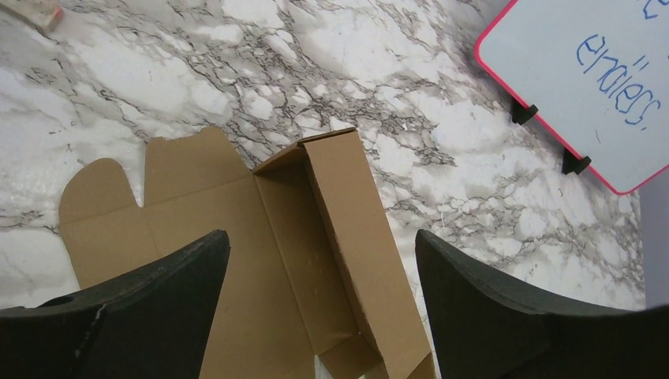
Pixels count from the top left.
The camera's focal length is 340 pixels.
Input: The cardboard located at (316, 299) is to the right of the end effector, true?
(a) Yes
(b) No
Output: b
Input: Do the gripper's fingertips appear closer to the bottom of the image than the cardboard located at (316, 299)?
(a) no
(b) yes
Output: a
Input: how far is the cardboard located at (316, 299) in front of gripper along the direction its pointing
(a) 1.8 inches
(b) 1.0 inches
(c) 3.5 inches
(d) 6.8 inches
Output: a
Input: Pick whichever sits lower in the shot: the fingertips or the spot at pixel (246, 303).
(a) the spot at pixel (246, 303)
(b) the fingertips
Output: a
